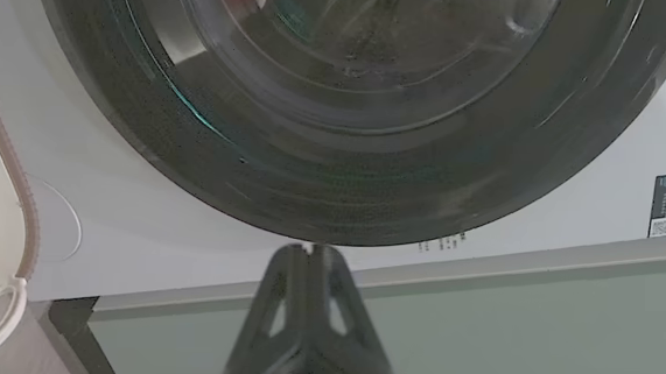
> Check if the surface at (215, 343) is closer to camera than the surface at (446, 230).
no
> Check if the surface at (561, 64) is closer to camera than the surface at (406, 309).
yes
> Check if the surface at (448, 22) is closer to camera than the surface at (465, 239).
yes
> I want to know how far the surface at (106, 175) is from the camera.
56.4 centimetres
> So how far is the surface at (406, 309) from the surface at (561, 64)?
29.5 centimetres
> Please give distance of the surface at (215, 343) from the surface at (106, 175).
24.1 centimetres
